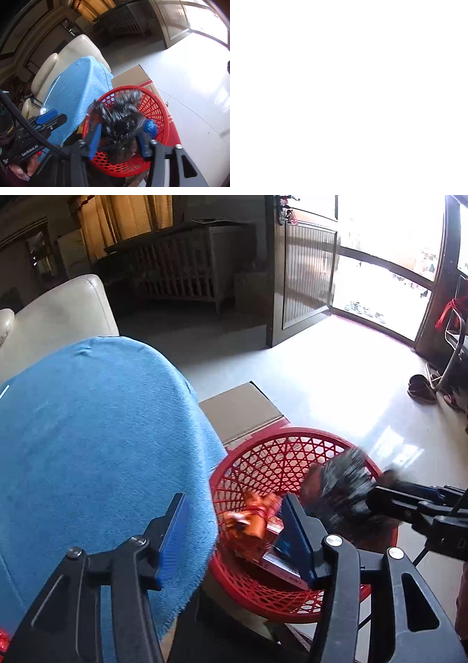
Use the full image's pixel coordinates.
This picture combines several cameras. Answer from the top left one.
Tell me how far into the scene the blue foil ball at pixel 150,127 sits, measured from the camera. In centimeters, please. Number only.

22.6

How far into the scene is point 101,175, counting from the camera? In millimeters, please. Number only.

189

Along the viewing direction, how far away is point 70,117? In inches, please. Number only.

9.7

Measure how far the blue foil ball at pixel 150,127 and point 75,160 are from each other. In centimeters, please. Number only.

21.7

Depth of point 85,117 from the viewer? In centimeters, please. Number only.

25.2

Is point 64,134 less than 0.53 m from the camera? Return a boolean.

true

